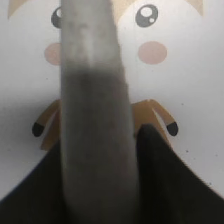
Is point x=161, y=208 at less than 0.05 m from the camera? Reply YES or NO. NO
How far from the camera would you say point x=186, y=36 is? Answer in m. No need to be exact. Roughly 0.16 m.
